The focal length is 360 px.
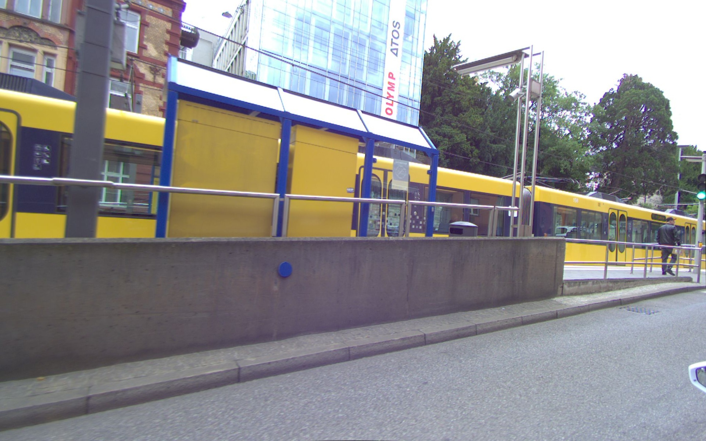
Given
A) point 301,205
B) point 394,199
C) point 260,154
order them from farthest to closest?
point 394,199 > point 301,205 > point 260,154

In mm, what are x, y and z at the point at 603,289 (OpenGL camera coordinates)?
(5163, -1324, -7538)

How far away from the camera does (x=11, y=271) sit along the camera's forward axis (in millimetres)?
2895

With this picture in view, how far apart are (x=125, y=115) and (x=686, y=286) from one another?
12553mm

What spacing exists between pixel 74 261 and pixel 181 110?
1.71m

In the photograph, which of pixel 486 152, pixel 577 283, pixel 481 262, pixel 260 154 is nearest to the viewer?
pixel 260 154

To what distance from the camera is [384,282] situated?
4.72 metres

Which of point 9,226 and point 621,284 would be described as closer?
point 9,226

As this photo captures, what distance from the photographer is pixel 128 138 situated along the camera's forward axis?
5957 millimetres

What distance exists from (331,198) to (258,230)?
1.01 meters

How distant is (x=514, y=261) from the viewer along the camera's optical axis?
6176mm

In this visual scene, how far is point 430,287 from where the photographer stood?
5.16 metres

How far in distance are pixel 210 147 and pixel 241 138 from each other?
344 mm

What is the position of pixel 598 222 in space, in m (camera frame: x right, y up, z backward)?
(9.29, 0.03, -13.85)

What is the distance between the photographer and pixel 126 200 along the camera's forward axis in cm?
598

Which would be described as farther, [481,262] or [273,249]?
[481,262]

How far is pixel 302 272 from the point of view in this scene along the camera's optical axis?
4.17 metres

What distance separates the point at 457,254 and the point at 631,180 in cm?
5268

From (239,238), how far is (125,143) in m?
3.57

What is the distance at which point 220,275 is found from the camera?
12.2 ft

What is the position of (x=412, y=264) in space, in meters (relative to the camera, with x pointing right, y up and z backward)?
(0.79, -0.55, -5.01)

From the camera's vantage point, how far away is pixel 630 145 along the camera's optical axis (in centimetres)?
4655

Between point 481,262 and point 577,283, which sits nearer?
point 481,262
